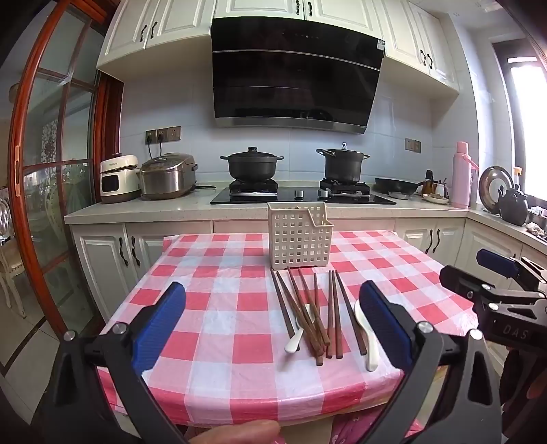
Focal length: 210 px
| pixel column 134, row 293 depth estimate (cm) | 36 |
| pixel column 429, row 98 depth (from camera) (cm) | 115 |
| camera depth of pixel column 126, row 260 (cm) | 74 |
